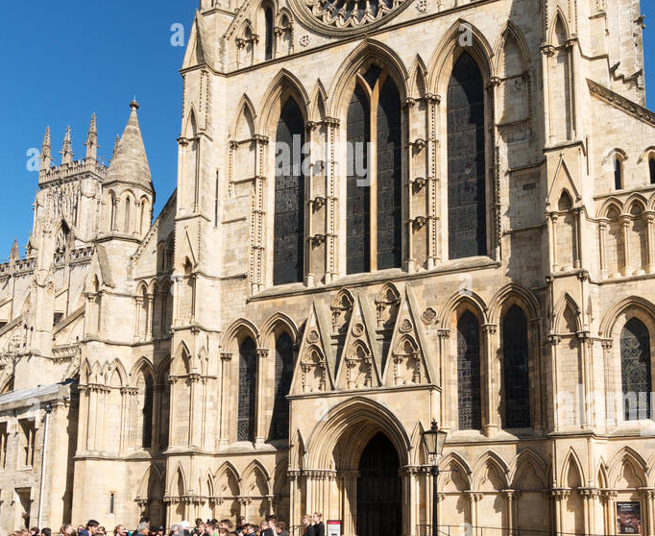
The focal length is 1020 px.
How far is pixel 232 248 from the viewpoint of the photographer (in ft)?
112

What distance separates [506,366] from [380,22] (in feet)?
39.3

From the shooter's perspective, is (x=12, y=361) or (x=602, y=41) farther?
(x=12, y=361)

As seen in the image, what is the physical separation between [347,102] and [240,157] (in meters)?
4.37

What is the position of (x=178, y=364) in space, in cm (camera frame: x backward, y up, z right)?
(-3301, -309, -482)

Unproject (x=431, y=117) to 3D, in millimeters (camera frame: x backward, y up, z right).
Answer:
(-30914, 4605, 3190)

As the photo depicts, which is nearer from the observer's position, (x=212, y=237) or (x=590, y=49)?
(x=590, y=49)

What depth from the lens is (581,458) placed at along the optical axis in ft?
83.6

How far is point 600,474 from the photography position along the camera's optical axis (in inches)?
1014

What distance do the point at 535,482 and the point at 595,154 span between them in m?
9.02

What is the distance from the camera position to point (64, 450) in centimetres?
3693

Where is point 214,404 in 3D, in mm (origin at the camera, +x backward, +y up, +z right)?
(-32944, -4370, -3622)

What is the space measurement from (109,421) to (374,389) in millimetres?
10821

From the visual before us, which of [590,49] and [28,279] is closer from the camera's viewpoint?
[590,49]

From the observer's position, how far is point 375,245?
31571 mm

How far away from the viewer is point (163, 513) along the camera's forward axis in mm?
33787

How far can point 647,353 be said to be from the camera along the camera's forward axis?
2654 centimetres

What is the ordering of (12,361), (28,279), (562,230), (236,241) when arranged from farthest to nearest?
(28,279)
(12,361)
(236,241)
(562,230)

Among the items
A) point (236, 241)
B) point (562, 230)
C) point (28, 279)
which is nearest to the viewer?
point (562, 230)

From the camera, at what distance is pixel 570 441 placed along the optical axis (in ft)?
84.2

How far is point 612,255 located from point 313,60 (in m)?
12.3

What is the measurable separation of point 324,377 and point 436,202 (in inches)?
242

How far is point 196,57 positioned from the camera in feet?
117
